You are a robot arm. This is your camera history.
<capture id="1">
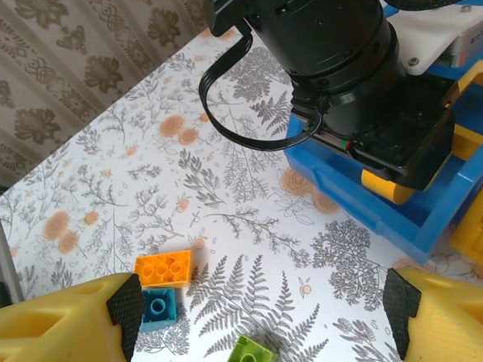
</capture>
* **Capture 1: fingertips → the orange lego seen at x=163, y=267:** 265 millimeters
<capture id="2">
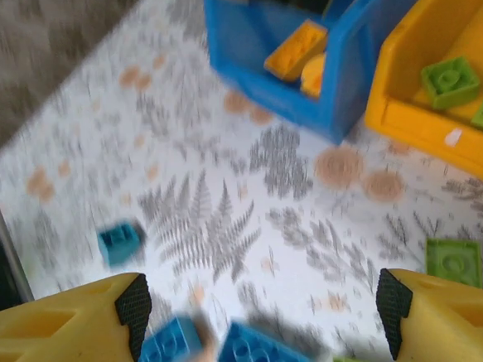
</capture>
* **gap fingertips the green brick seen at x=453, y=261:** 174 millimeters
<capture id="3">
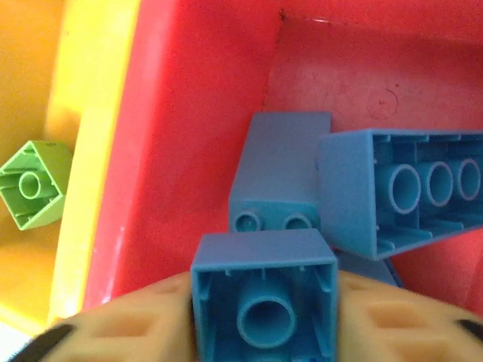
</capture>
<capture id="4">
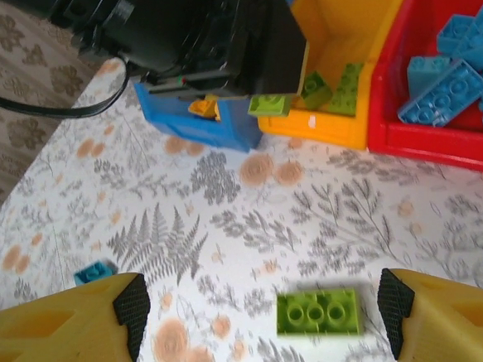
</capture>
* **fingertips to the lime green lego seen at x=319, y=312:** 46 millimeters to the right, 137 millimeters down, 106 millimeters forward
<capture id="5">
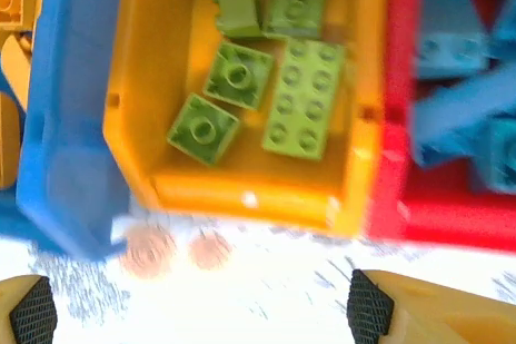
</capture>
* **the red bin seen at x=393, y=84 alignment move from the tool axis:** 77 millimeters to the right, 16 millimeters up
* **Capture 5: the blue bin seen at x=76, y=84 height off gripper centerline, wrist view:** 9 millimeters up
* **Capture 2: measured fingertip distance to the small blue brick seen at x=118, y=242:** 278 millimeters
